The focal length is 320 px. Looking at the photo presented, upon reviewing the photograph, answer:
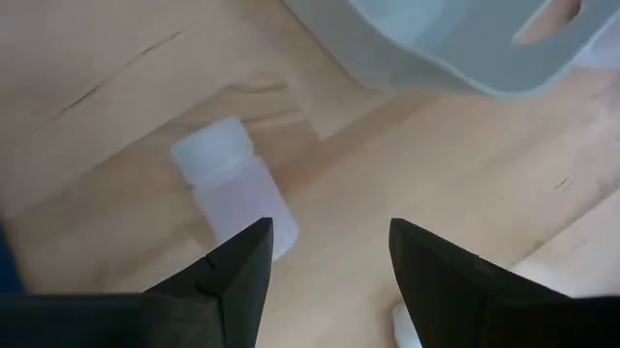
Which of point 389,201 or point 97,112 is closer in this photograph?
point 97,112

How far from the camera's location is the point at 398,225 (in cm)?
10.1

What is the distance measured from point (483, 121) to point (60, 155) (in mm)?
213

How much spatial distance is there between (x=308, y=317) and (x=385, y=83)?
0.428ft

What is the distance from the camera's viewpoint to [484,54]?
12.5cm

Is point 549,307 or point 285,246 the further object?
point 285,246

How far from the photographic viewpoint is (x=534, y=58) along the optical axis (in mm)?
102

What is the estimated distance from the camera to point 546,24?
6.94 inches

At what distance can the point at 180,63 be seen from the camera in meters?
0.139

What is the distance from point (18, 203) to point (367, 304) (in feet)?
0.582

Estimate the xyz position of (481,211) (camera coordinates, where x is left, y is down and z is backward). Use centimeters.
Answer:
(-10.6, 2.2, -18.9)

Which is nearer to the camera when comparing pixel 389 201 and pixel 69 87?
pixel 69 87

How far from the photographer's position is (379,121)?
16.4 centimetres

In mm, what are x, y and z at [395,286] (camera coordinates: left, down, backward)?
(-52, 66, -184)

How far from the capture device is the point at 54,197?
0.136 meters

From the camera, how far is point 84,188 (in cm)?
13.8

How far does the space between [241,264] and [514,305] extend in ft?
0.174

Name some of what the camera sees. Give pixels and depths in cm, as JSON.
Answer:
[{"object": "white bottle", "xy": [232, 193], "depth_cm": 14.5}]
